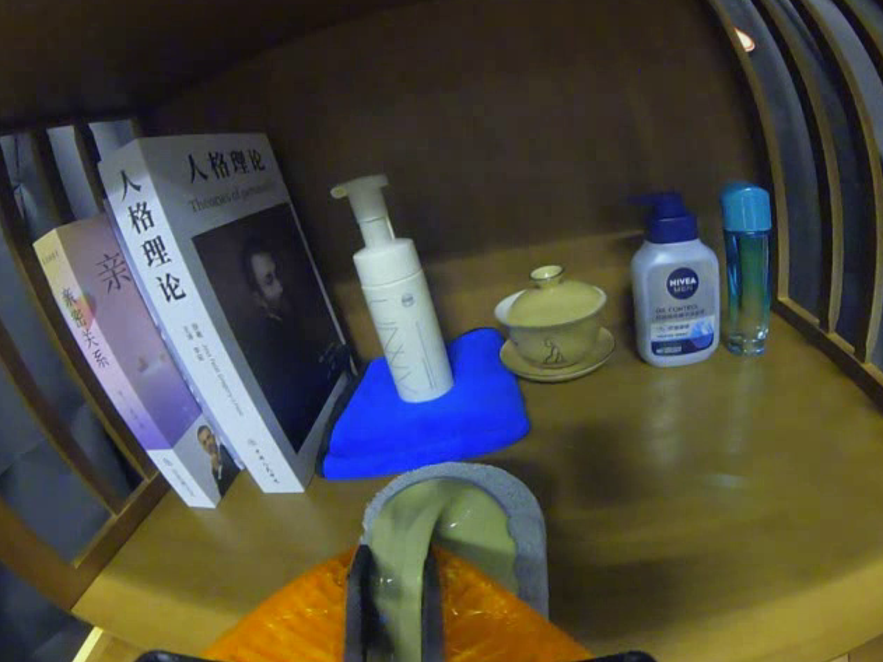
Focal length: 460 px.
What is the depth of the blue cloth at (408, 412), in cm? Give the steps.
Actual size ≈ 13.2 cm
Endpoints: (332, 436), (517, 380)
Apparent size = √((517 − 332)² + (436 − 380)²) = 193 px
Depth = focal length × actual size ÷ apparent size = 460 × 13.2 ÷ 193 = 31.5 cm
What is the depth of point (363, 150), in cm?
34.0
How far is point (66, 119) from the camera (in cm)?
24.2
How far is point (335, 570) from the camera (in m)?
0.125
